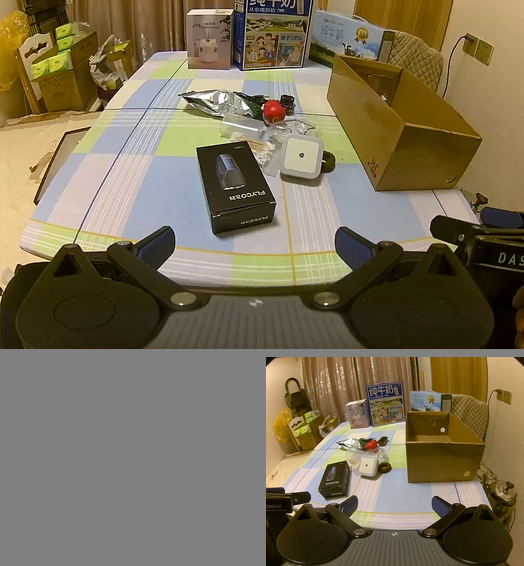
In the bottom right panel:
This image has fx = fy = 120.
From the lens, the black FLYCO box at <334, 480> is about 32.2 cm away.
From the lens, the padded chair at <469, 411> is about 72.8 cm away.
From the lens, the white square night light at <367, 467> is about 37.1 cm away.
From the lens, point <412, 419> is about 53.9 cm away.
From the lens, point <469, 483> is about 31.3 cm away.
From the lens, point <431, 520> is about 25.1 cm away.
